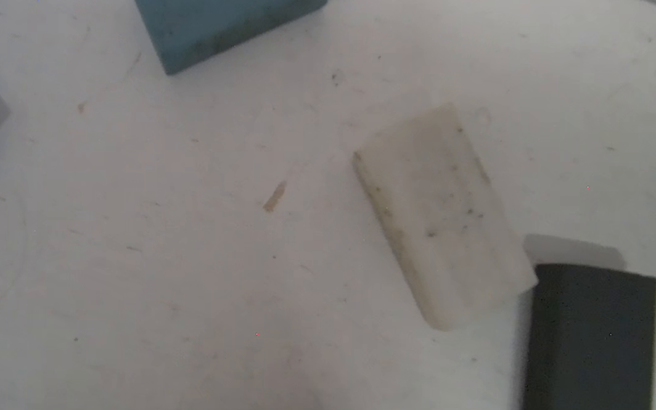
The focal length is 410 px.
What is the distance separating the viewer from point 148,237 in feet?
0.306

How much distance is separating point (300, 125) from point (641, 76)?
3.44 inches

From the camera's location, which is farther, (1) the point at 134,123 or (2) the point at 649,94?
(2) the point at 649,94

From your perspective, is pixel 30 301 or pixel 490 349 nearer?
pixel 30 301

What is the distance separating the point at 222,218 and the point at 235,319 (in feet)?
0.075

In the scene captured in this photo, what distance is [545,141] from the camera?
0.115m

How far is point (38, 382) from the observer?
8.4cm

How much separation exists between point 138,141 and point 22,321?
0.048 meters

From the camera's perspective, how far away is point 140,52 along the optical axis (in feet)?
0.322

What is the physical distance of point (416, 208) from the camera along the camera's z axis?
0.098 m

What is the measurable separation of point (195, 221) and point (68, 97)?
0.042 meters

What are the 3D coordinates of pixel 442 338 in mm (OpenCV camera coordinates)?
(27, 31, 105)

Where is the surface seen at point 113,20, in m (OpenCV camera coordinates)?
(-0.053, -0.043, 0.098)

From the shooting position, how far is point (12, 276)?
0.086 metres

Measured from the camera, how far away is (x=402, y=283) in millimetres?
105

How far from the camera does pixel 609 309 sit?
0.104 m

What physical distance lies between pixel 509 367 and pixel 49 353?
0.110 meters

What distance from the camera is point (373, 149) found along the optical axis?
0.098 m

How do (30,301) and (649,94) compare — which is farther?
(649,94)

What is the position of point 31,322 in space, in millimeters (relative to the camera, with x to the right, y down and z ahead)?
(-69, 25, 85)

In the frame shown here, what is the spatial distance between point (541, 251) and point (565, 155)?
23 millimetres
